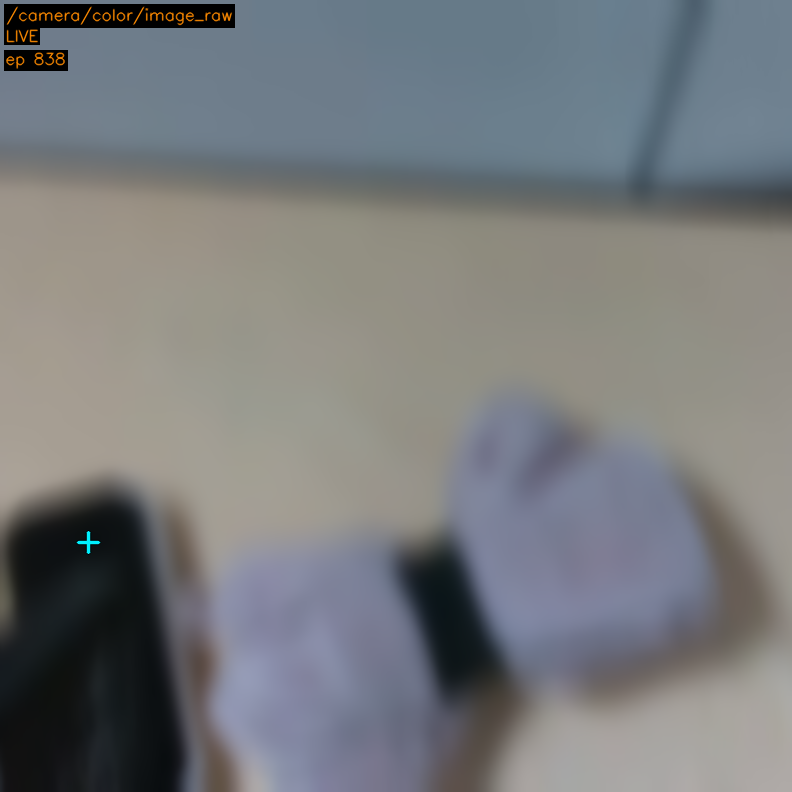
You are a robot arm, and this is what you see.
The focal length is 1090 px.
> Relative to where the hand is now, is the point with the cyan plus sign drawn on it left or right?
Hmm, left.
